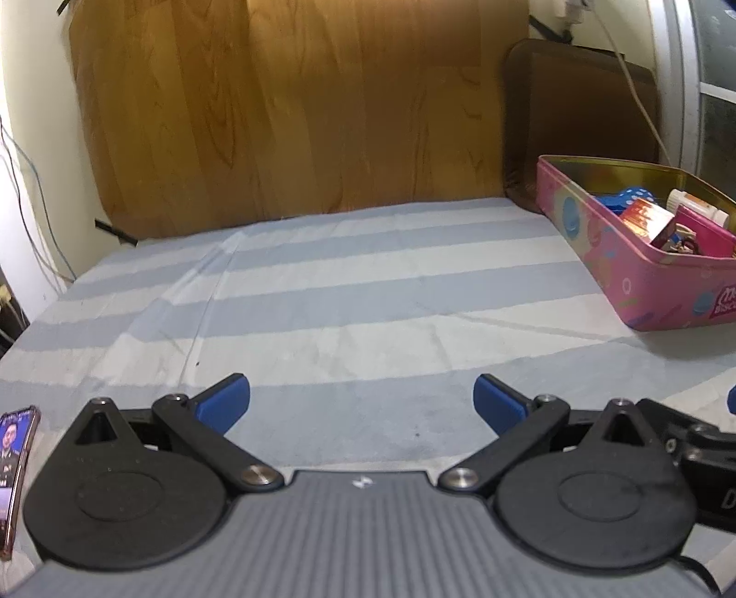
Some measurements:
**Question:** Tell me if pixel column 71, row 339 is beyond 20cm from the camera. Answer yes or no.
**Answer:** Yes

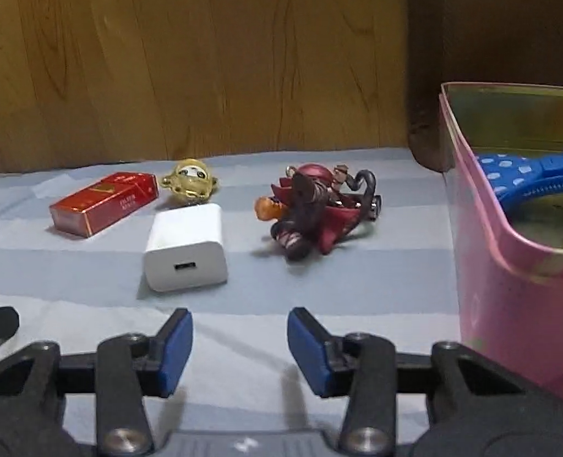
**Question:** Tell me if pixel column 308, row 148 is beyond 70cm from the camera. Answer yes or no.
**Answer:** No

